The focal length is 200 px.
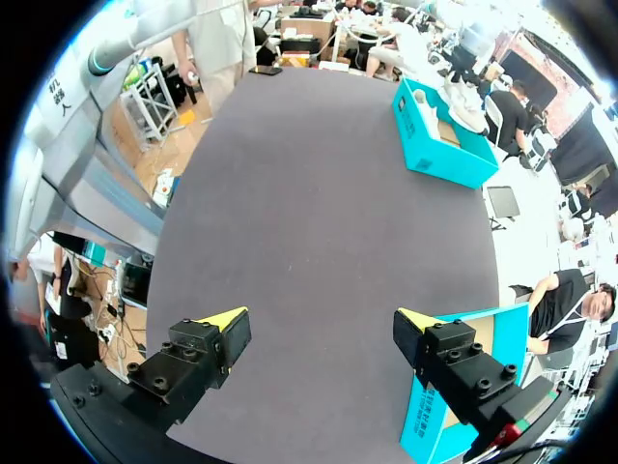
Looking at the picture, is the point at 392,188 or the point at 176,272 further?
the point at 392,188

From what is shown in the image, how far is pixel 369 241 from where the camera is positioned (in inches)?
17.75

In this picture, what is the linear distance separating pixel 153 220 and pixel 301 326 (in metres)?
0.743

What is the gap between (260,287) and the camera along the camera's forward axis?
1.287 feet

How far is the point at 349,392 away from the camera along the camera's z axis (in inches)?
13.22

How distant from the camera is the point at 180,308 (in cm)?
35.0

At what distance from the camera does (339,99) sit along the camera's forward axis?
62.4 cm

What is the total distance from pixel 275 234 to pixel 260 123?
379 millimetres

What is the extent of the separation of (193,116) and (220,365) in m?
2.345

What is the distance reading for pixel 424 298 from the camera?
1.378 feet

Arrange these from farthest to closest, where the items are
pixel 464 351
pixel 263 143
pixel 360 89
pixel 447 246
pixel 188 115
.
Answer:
pixel 188 115 > pixel 360 89 > pixel 263 143 > pixel 447 246 > pixel 464 351

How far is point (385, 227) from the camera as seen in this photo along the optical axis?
0.467 m

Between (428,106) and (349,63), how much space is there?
2.232m

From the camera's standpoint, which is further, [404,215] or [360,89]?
[360,89]

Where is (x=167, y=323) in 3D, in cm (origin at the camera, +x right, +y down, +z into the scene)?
(-35.6, 19.5, 33.3)

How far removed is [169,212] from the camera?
417mm

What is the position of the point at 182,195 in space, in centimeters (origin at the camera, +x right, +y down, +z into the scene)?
(-37.0, -11.1, 43.6)

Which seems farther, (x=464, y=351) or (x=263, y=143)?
(x=263, y=143)

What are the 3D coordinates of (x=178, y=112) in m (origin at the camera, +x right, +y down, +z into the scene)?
(-1.666, -1.437, 1.550)

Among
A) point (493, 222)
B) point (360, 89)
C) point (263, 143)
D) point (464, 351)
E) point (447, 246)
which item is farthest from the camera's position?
point (493, 222)

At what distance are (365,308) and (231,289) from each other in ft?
0.928

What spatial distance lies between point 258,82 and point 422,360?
0.949 meters

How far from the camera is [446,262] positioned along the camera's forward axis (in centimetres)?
45.6
